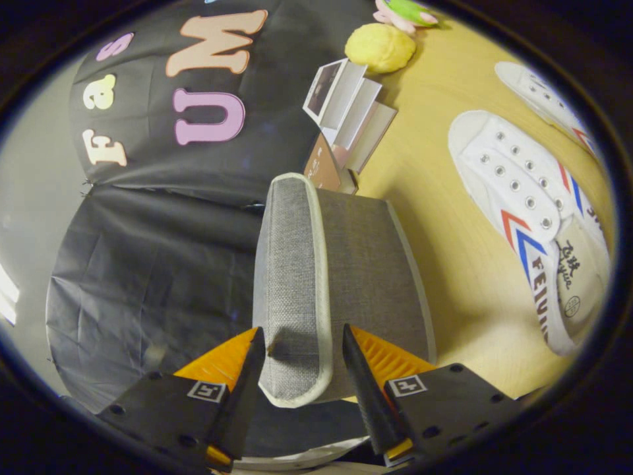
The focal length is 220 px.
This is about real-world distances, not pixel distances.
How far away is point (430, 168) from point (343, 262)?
19.1cm

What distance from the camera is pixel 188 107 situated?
0.596 m

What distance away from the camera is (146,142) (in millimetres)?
678

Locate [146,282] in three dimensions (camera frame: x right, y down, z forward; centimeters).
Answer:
(-73.8, 21.5, 70.9)

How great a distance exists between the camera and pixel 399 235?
0.881 feet

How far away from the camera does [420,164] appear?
0.880ft

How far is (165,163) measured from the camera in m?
0.818

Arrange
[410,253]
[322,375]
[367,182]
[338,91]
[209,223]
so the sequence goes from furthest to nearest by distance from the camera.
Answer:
[209,223], [367,182], [338,91], [410,253], [322,375]

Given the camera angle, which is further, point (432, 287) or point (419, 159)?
point (419, 159)

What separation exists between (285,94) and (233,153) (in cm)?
38.5

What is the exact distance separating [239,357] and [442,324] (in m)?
0.216

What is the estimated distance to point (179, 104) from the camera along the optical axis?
1.857 feet

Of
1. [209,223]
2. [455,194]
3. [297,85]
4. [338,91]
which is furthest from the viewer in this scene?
[209,223]

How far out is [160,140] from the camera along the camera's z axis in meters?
0.697

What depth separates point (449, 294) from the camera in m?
0.201

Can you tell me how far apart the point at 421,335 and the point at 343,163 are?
365 mm

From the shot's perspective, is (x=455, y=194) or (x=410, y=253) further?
(x=410, y=253)

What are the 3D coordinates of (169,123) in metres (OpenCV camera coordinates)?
(-0.606, -0.571, 0.633)

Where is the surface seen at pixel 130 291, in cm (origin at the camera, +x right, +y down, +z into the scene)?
(-80.9, 26.4, 65.5)

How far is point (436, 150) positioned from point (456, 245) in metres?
0.147

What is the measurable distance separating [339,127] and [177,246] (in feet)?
2.898

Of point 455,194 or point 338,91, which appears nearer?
point 455,194

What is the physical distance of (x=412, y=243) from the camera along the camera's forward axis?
0.273 metres
